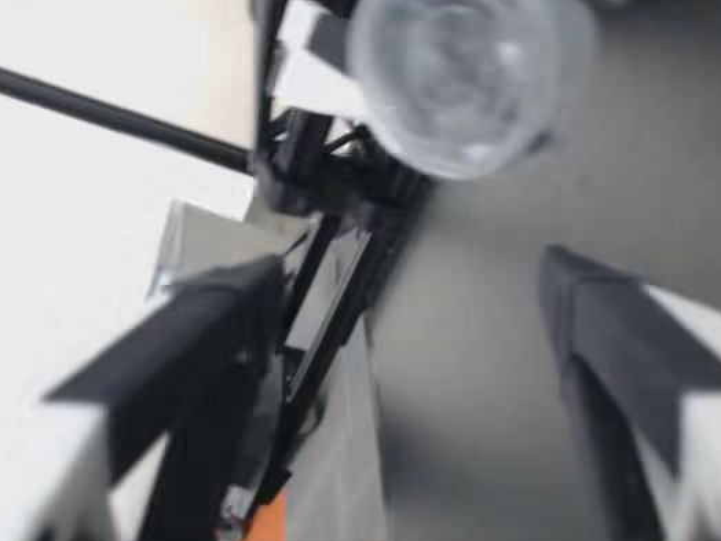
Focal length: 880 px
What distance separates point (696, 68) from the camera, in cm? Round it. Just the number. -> 36
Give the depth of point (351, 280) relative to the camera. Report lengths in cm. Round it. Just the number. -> 75
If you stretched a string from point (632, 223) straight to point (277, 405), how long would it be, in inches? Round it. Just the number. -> 21
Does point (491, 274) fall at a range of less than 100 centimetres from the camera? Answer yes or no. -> yes
